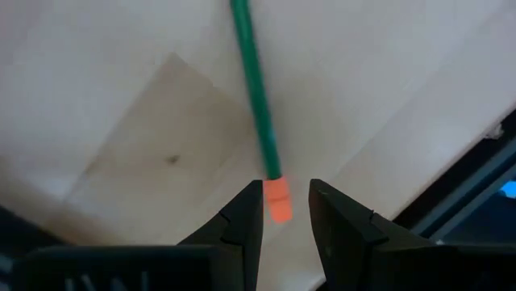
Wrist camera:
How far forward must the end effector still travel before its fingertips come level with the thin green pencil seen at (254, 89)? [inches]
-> 0.8 inches.
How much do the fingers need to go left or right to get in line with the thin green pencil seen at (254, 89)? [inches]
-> 0.5 inches to the left.
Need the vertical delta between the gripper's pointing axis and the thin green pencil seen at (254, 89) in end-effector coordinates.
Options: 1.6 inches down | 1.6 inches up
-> 1.6 inches up
